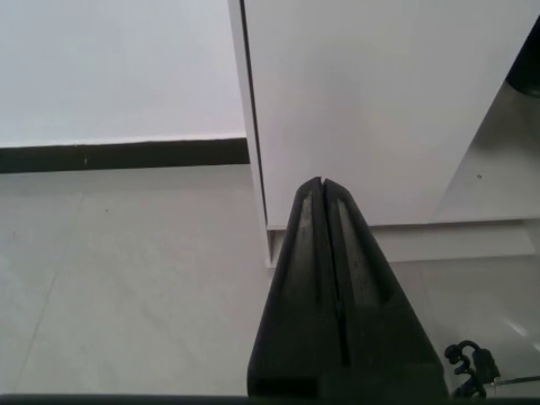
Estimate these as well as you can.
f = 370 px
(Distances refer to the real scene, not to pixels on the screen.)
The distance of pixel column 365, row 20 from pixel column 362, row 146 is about 5 inches.
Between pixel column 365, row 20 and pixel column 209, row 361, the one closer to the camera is pixel column 365, row 20.
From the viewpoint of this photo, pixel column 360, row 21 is 11 inches away.
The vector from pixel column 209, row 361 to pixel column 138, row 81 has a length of 17 inches.
